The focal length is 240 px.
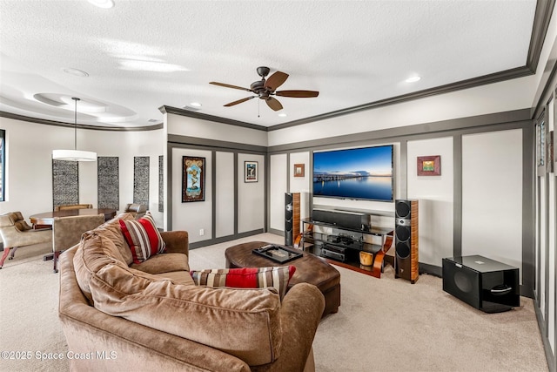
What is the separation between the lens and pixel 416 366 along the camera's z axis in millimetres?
1760

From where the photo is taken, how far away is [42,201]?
5211mm

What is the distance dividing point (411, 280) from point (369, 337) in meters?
1.37

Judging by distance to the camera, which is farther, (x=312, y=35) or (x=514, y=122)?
(x=514, y=122)

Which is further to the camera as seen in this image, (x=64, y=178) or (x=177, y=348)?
(x=64, y=178)

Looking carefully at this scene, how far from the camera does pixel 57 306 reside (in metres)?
2.61

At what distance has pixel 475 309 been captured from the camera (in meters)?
2.46

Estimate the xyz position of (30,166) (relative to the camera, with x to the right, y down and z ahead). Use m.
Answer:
(-5.12, -0.40, 5.03)

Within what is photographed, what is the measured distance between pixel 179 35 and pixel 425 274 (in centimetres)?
407

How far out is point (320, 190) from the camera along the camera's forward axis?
15.5ft

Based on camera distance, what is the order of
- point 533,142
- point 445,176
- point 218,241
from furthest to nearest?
point 218,241 > point 445,176 > point 533,142

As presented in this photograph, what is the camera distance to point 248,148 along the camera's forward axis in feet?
17.9

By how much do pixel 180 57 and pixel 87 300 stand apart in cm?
233

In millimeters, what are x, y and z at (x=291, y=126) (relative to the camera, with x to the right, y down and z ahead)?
(277, -1297, 5332)

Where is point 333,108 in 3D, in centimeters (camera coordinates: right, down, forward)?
(98, -137, 430)

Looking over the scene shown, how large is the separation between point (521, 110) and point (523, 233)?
1382mm

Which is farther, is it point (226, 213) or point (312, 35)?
point (226, 213)

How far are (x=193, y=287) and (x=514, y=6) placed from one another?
285 cm

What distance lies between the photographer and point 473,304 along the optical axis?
8.03ft

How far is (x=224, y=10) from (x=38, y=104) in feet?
15.3

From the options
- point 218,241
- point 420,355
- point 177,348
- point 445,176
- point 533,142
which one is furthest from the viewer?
point 218,241

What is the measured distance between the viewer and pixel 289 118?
199 inches

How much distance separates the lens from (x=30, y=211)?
5047mm
